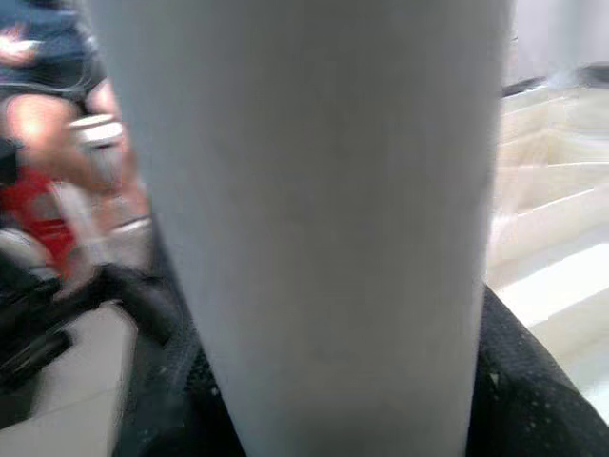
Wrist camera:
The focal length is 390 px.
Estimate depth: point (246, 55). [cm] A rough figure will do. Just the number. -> 4
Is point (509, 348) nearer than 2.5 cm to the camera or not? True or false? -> false
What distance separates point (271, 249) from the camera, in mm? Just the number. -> 48
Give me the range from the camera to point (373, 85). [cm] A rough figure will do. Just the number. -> 4
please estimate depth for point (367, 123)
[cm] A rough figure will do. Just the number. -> 4
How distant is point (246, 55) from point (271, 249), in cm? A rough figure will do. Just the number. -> 2
